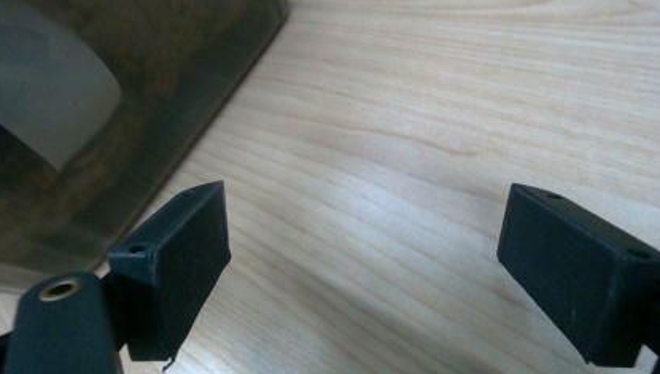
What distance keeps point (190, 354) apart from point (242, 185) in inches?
2.60

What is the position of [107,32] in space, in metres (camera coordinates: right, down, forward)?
(-0.076, -0.053, 0.117)

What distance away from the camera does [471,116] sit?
0.137m

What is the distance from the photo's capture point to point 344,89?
0.162 metres

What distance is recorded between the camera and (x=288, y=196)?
13.9 centimetres

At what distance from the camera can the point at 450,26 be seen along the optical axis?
0.544 ft

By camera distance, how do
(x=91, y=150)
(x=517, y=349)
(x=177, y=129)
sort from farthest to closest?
1. (x=177, y=129)
2. (x=91, y=150)
3. (x=517, y=349)

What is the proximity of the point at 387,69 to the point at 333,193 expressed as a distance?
69 mm

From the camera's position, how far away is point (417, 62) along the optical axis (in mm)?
159

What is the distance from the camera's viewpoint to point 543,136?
4.96 inches

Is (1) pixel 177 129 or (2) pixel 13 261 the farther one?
(1) pixel 177 129

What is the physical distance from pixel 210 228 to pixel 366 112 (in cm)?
9.1

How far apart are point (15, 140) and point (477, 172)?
0.495 ft

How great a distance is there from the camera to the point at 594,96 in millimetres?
129

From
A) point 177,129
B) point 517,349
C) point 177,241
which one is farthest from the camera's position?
point 177,129

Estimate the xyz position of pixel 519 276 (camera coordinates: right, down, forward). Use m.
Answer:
(0.048, 0.023, 0.088)

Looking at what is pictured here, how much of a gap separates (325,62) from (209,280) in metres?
0.127

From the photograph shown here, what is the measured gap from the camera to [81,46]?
0.366ft

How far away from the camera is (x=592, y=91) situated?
0.428 feet

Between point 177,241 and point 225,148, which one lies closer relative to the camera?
point 177,241

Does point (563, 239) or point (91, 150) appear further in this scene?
point (91, 150)

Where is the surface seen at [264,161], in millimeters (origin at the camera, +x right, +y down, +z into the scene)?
(-28, -11, 151)

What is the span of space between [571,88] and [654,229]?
6.0 cm
